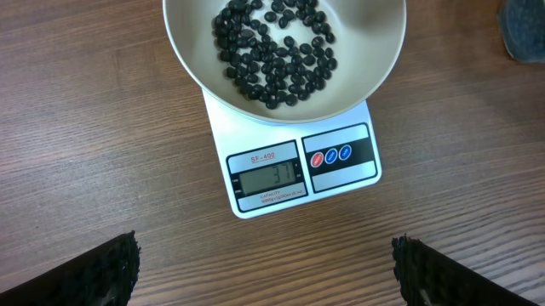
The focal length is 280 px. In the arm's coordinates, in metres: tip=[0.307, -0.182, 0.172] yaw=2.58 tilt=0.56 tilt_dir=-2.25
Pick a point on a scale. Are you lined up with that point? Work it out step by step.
Scale: at (294, 164)
Where the gripper would land: (258, 207)
Offset right in the image ≈ 0.033 m
Offset up in the image ≈ 0.041 m
Image right, in the arm's axes = (cos(yaw), sin(yaw)) = (cos(2.58), sin(2.58)) = (-0.846, 0.533)
Image up, in the arm's axes = (-sin(yaw), cos(yaw)) = (-0.533, -0.846)
Move = offset right * image right + offset up * image up = 0.033 * (-0.846, 0.533) + 0.041 * (-0.533, -0.846) = (-0.050, -0.017) m
Goal = tip + move = (0.307, -0.182) + (-0.050, -0.017) = (0.257, -0.199) m
Length of the move = sqrt((-0.050)^2 + (-0.017)^2) = 0.053 m
Lined up (within 0.02 m)? 0.053 >= 0.02, so no
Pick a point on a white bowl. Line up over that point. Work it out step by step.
White bowl: at (368, 21)
Where the gripper would land: (258, 207)
Offset right in the image ≈ 0.087 m
Offset up in the image ≈ 0.156 m
Image right, in the arm's axes = (cos(yaw), sin(yaw)) = (cos(2.58), sin(2.58)) = (-0.846, 0.533)
Image up, in the arm's axes = (-sin(yaw), cos(yaw)) = (-0.533, -0.846)
Move = offset right * image right + offset up * image up = 0.087 * (-0.846, 0.533) + 0.156 * (-0.533, -0.846) = (-0.157, -0.086) m
Goal = tip + move = (0.307, -0.182) + (-0.157, -0.086) = (0.150, -0.268) m
Length of the move = sqrt((-0.157)^2 + (-0.086)^2) = 0.179 m
Already lined up (within 0.02 m)? 0.179 >= 0.02, so no
